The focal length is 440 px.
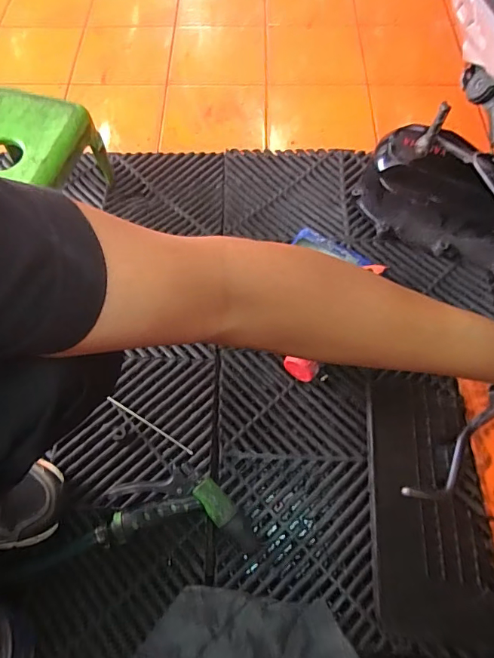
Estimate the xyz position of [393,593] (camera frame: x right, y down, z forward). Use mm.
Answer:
(160, 291, 494)

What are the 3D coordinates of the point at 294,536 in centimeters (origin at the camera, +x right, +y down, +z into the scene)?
(5.5, 24.6, 52.2)

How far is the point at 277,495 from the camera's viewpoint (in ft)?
1.780

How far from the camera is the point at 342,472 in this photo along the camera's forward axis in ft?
1.833

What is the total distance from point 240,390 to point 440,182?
400 mm

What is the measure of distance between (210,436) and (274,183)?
45.6 cm

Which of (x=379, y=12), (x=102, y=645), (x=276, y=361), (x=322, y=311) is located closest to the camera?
(x=322, y=311)

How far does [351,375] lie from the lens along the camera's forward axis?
2.028 ft

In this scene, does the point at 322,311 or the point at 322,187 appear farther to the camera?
the point at 322,187

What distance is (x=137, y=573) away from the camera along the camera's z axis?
1.604 feet

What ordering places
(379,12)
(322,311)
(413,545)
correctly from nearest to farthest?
(322,311), (413,545), (379,12)

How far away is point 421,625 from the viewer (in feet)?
1.563

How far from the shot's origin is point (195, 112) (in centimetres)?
83.8

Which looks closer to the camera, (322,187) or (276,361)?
(276,361)

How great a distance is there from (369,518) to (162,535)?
246 millimetres

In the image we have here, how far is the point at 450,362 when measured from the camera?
12.62 inches

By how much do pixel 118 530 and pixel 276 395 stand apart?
25.8cm

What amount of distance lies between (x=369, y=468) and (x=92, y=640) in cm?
37.0

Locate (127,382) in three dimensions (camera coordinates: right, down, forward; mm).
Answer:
(-165, 75, 596)

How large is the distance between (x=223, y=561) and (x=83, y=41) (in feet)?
3.612

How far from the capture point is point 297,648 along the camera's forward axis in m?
0.451

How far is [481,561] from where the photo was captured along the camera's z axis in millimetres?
511

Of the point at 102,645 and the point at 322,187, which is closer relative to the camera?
the point at 102,645
